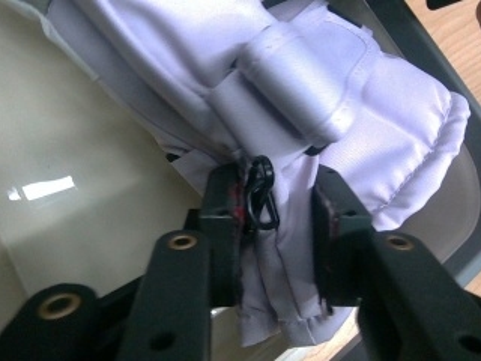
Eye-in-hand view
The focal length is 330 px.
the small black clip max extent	1.9 centimeters
